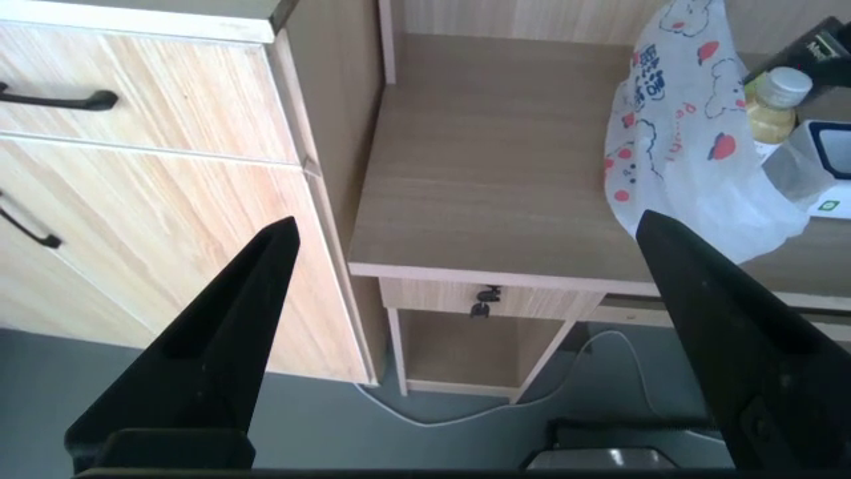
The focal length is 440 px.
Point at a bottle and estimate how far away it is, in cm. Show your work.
Pixel: (785, 87)
Opposite edges: (748, 102), (794, 123)
Size in pixels = √((794 − 748)² + (123 − 102)²) = 51 px
Actual size ≈ 4.8 cm
Depth = focal length × actual size ÷ size in pixels = 440 × 4.8 ÷ 51 = 41.4 cm
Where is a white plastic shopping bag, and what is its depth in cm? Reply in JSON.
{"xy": [684, 170], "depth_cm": 46.9}
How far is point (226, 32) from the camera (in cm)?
32.2
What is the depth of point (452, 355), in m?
1.062
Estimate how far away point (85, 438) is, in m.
0.066
